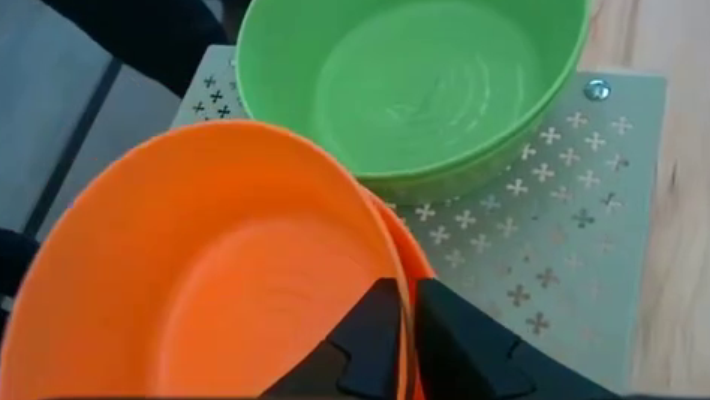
Comparing the spot at x=306, y=183 with the spot at x=14, y=104, the nearer to the camera is the spot at x=306, y=183.
Between the spot at x=264, y=291 and the spot at x=526, y=62, the one closer to the camera is the spot at x=264, y=291.
Looking through the camera, the orange bowl located at x=205, y=304 is about 15.2 cm away.
In camera coordinates, the small shelf located at x=563, y=229 has a depth of 17.0 cm.
